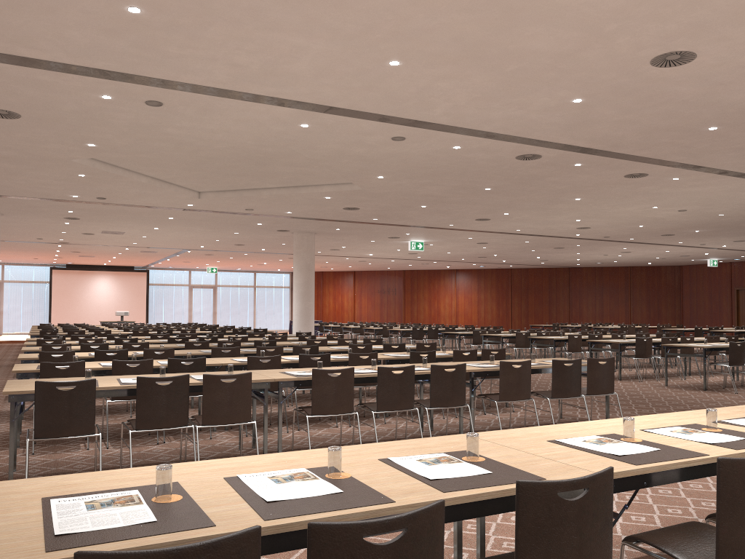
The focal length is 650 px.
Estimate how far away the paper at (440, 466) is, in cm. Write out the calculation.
Edge pixels: (389, 457), (491, 472)
True span ~ 43.2 cm
Span in pixels = sqrt((491 - 389)**2 + (472 - 457)**2) = 103 px
Distance = focal length * true span / span in pixels = 650 * 43.2 / 103 = 272.6 cm
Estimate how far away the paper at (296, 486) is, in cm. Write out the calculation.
Edge pixels: (237, 476), (341, 491)
True span ~ 39.4 cm
Span in pixels = sqrt((341 - 237)**2 + (491 - 476)**2) = 105 px
Distance = focal length * true span / span in pixels = 650 * 39.4 / 105 = 243.9 cm
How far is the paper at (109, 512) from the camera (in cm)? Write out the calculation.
Edge pixels: (52, 520), (150, 508)
True span ~ 32.1 cm
Span in pixels = sqrt((150 - 52)**2 + (520 - 508)**2) = 99 px
Distance = focal length * true span / span in pixels = 650 * 32.1 / 99 = 210.8 cm
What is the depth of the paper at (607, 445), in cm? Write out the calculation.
Edge pixels: (556, 440), (658, 448)
True span ~ 50.0 cm
Span in pixels = sqrt((658 - 556)**2 + (448 - 440)**2) = 102 px
Distance = focal length * true span / span in pixels = 650 * 50.0 / 102 = 318.6 cm
